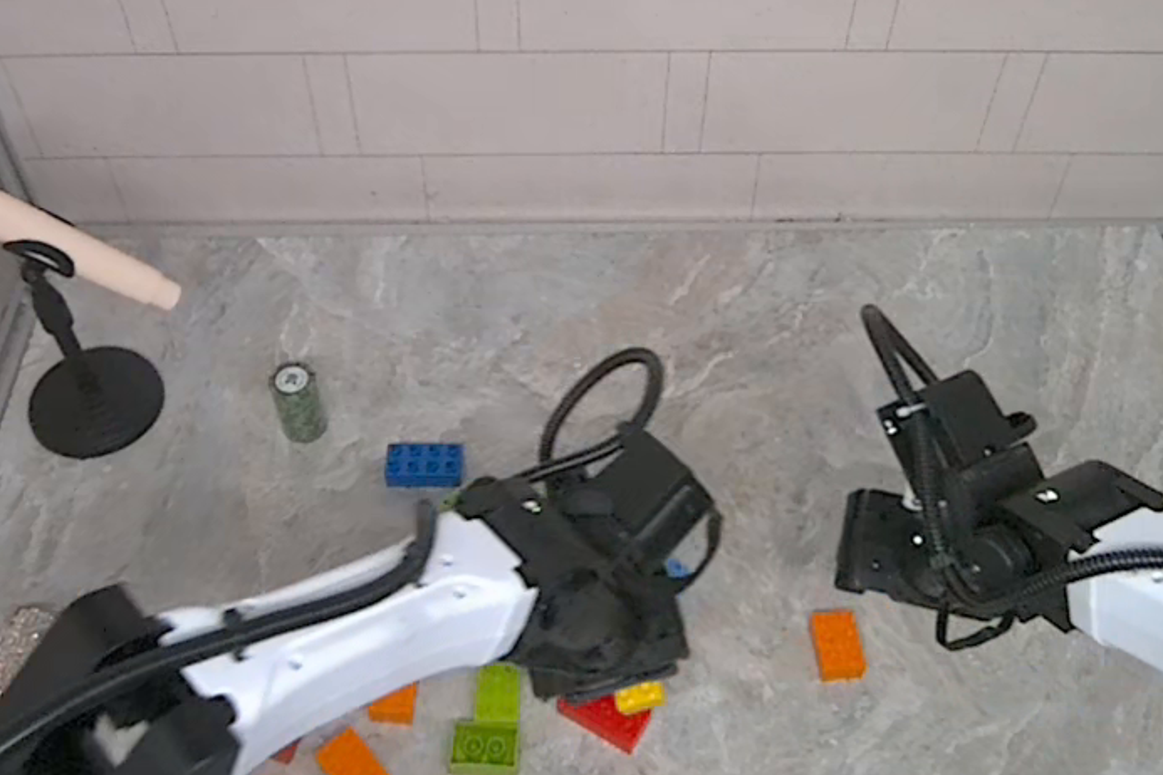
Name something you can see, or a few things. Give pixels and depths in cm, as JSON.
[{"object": "black microphone stand", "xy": [98, 400], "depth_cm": 105.9}, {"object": "lime lego brick upside down", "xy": [480, 745], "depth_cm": 86.6}, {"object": "orange lego brick", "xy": [356, 772], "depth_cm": 86.2}, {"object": "green battery cell", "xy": [297, 401], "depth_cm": 101.4}]
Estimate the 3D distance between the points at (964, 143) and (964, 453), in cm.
57.3
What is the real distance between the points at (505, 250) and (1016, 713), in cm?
60.2
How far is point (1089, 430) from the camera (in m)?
1.062
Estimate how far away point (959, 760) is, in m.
0.878
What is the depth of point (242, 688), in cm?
47.5
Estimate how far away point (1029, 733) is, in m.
0.893
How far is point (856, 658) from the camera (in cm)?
91.9
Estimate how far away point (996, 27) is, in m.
1.087
